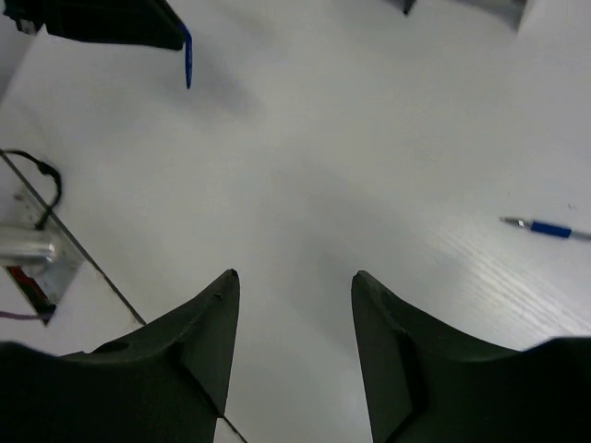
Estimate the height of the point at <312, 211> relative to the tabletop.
0 mm
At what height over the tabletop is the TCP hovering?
234 mm
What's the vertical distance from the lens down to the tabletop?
372 mm
